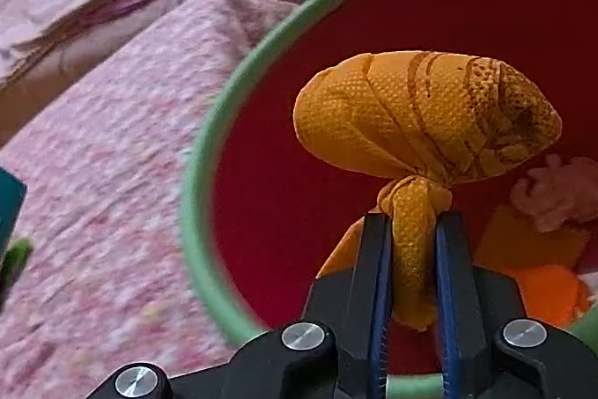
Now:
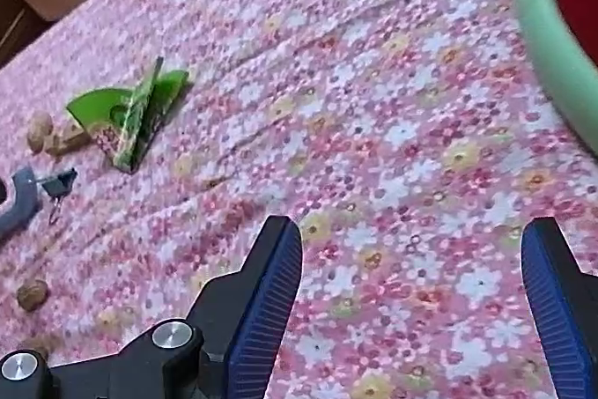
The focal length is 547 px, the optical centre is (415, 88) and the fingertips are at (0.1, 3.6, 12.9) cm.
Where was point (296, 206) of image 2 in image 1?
[71, 346]
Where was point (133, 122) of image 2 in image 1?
out of view
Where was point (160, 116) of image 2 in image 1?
[12, 274]
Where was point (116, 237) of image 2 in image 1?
out of view
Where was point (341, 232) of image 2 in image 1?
[89, 367]
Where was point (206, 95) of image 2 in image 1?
[38, 259]
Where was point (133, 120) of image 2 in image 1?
out of view
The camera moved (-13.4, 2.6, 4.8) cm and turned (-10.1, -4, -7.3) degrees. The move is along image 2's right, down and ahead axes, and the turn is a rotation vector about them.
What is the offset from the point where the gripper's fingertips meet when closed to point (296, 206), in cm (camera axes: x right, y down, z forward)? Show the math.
Same point in image 1: (71, 346)
Lens distortion: too large to triangulate
Depth ≈ 20.9 cm
Right of the camera ≈ -4.7 cm
Down from the camera ≈ 4.7 cm
From the fingertips = (right, down, depth) - fingertips = (-4.7, 4.7, 20.9) - (0.1, 3.6, 12.9) = (-4.8, 1.1, 8.0) cm
Between the fingers? no
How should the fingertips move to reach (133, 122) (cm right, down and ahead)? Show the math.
Same point in image 1: out of view, so can't triangulate
Depth ≈ 27.6 cm
Right of the camera ≈ -15.8 cm
Down from the camera ≈ 1.9 cm
From the fingertips = (right, down, depth) - fingertips = (-15.8, 1.9, 27.6) - (0.1, 3.6, 12.9) = (-15.9, -1.7, 14.7) cm
Between the fingers? no
